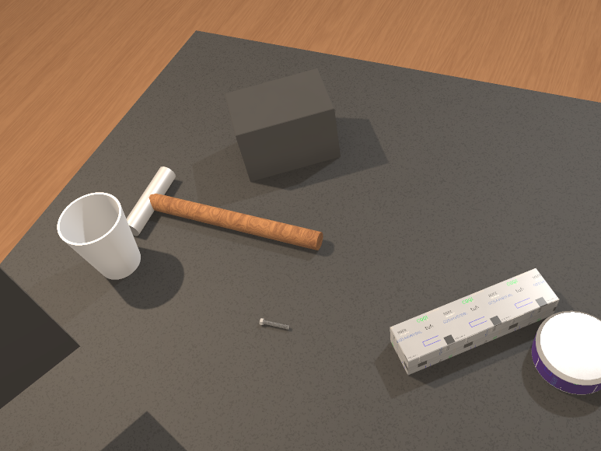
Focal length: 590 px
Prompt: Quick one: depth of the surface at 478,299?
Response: It's about 0.67 meters away.

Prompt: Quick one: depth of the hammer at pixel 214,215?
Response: 0.82 meters from the camera.

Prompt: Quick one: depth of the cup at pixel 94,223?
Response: 0.80 meters from the camera.

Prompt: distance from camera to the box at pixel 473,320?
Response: Approximately 0.65 meters.

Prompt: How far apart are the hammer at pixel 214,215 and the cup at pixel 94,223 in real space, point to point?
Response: 0.16 meters or so.

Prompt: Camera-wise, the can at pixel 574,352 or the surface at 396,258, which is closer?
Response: The can at pixel 574,352 is nearer.

